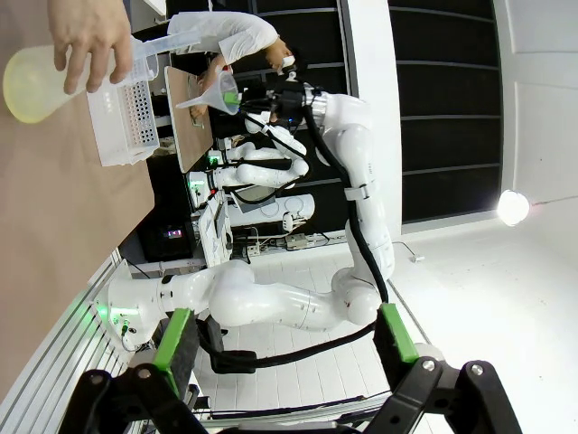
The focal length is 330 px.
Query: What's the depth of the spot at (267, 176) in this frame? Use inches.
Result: 74.1
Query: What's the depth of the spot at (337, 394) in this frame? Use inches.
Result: 103.7
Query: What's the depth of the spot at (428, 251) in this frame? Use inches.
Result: 185.6
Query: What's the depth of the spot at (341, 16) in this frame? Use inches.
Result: 162.1
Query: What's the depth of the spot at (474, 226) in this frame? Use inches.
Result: 205.9
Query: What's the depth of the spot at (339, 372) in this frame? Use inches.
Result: 112.8
